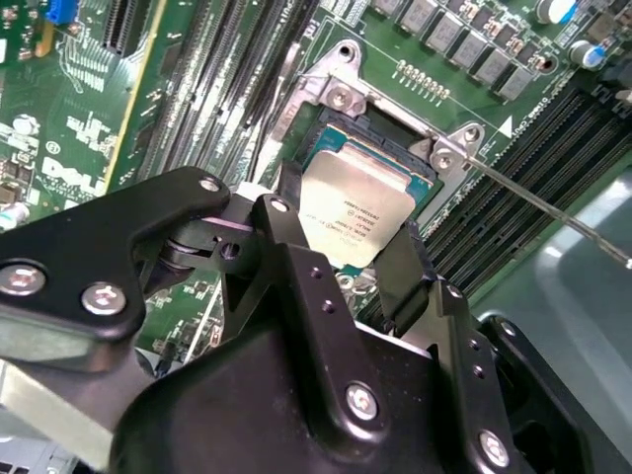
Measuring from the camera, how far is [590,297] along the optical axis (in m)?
0.149

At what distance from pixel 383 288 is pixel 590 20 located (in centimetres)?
11.1

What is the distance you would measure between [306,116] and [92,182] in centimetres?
9.5

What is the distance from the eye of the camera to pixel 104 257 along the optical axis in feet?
0.222

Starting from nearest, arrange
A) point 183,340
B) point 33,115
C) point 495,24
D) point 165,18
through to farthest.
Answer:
1. point 165,18
2. point 495,24
3. point 33,115
4. point 183,340

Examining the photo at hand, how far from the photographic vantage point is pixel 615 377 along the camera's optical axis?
0.421 ft

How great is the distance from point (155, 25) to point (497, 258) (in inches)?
6.29

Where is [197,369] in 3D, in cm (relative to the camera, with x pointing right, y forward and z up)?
(-1.8, 6.1, -2.1)

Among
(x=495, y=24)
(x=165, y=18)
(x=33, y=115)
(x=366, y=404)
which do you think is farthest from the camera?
(x=33, y=115)

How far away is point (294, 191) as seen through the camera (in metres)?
0.126

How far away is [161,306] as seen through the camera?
20.3 centimetres

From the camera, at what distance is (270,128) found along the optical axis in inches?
5.76

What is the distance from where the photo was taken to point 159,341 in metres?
0.218

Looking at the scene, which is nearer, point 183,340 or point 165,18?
point 165,18

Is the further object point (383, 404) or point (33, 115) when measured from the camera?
point (33, 115)

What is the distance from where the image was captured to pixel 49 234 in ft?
0.217

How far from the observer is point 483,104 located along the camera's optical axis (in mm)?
140

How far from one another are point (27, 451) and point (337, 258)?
0.208 metres

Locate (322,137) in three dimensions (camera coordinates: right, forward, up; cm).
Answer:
(0.3, 13.8, 3.4)

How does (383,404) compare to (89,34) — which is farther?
(89,34)

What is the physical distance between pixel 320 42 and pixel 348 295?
11.5 centimetres

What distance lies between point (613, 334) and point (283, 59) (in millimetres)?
149

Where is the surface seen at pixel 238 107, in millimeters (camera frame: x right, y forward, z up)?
(-28, 142, 46)
